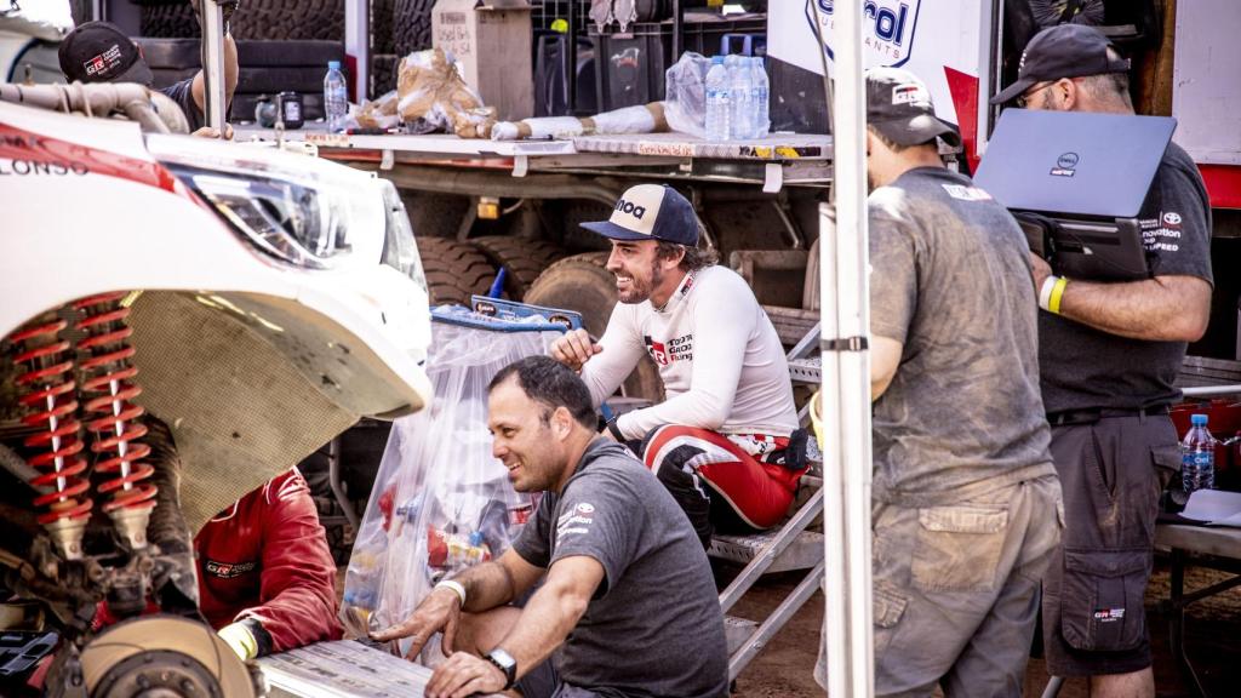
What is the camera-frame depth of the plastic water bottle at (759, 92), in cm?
722.3
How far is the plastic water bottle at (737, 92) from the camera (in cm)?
712.5
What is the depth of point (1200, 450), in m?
5.047
